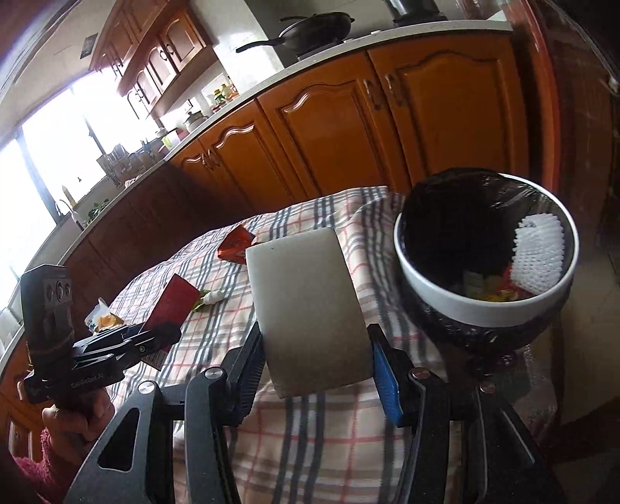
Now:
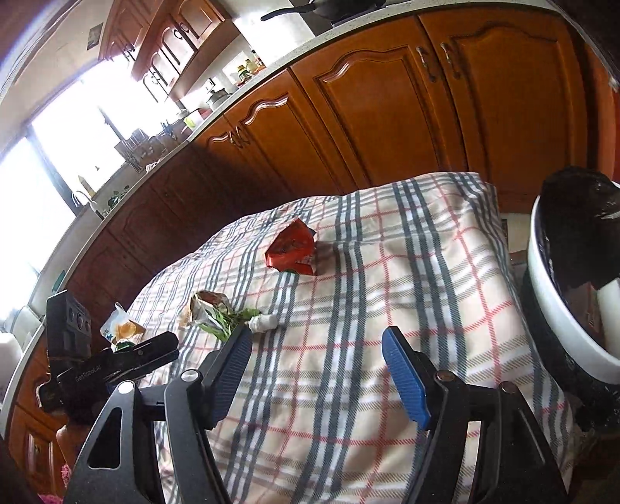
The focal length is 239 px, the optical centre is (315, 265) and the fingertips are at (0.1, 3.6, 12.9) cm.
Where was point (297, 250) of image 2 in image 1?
[238, 247]
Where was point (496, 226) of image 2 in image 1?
[385, 222]
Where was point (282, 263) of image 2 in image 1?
[227, 255]
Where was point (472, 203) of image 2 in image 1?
[364, 207]
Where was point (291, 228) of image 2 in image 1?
[235, 231]
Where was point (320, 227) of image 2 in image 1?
[259, 233]
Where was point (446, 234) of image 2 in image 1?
[339, 230]
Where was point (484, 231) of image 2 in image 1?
[366, 225]
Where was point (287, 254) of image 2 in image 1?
[230, 250]
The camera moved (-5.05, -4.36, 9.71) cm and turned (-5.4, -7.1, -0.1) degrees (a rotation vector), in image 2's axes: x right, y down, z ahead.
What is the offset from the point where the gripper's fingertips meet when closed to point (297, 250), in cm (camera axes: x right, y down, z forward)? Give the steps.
In image 1: (238, 247)
Lens distortion: too large to triangulate
Depth by eye ≈ 24.8 cm
Right of the camera = (x − centre x) × depth ÷ focal length = (297 − 315) × 24.8 ÷ 239 = -1.9 cm
Down from the camera = (y − centre y) × depth ÷ focal length = (250 − 265) × 24.8 ÷ 239 = -1.6 cm
Offset = (right, down, depth) − fingertips = (-1.9, -1.6, 24.8) − (0.1, 3.6, 12.9) = (-2.0, -5.2, 11.9) cm
Would closing now pinch that exact spot? no
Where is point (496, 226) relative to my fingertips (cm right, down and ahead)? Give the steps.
In image 1: (385, 222)
Lens distortion: too large to triangulate
Depth by eye ≈ 18.4 cm
Right of the camera ≈ 17.9 cm
Down from the camera ≈ -3.8 cm
Offset = (right, down, depth) − fingertips = (17.9, -3.8, 18.4) − (0.1, 3.6, 12.9) = (17.8, -7.4, 5.5) cm
Would closing now pinch that exact spot? no
